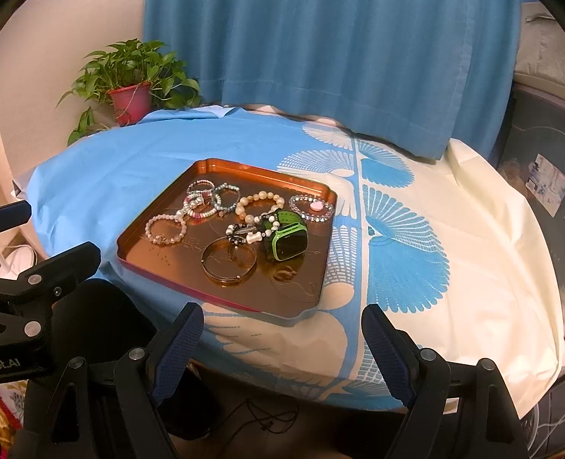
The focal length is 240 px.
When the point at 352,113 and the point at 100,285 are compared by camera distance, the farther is the point at 352,113.
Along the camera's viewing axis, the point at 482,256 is 32.8 cm out.
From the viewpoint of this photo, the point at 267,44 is 56.9 cm away.
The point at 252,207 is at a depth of 33.8 cm.
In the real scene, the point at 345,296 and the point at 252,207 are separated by 18.0 cm, point to point.
